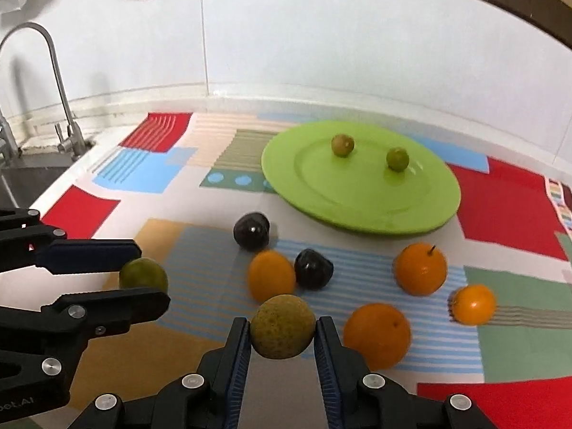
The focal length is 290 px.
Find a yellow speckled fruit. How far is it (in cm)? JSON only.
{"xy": [284, 320], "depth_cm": 10.5}
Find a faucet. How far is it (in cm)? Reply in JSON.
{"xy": [75, 143], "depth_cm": 37.4}
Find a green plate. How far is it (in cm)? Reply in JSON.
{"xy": [353, 193], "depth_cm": 28.4}
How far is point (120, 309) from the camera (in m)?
0.104
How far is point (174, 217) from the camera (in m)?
0.260
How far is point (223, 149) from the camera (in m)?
0.349
